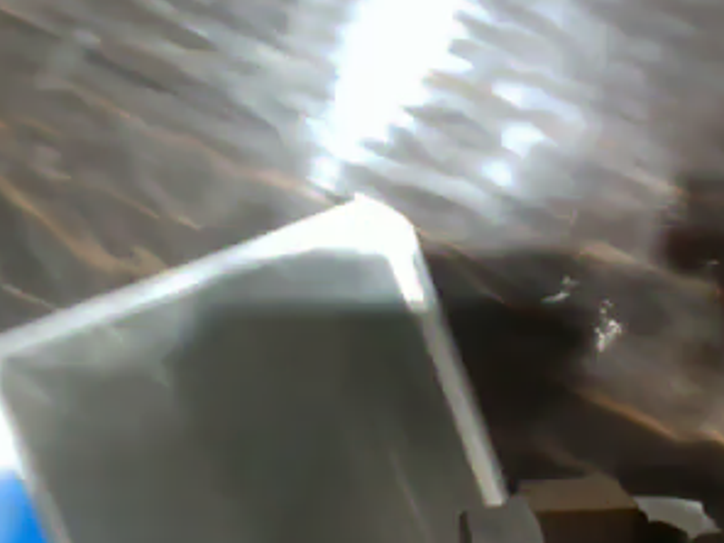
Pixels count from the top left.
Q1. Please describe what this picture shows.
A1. The picture shows a blurry close view of a grey, flat object with pale edges resting on a shiny, dark brown surface with a streaked pattern, with a bright glare above it and a small part of a blue item at the lower left.

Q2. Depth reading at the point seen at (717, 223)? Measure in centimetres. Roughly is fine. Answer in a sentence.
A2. The point seen at (717, 223) has a depth from the camera of 28 centimetres.

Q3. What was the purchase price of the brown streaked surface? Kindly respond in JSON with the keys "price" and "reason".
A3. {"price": null, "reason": "The purchase price cannot be determined from a photograph."}

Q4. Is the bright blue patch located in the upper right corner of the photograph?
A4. No, the bright blue patch is in the lower left corner.

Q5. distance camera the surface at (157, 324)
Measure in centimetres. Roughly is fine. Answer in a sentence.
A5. The surface at (157, 324) sits 27 centimetres from the camera.

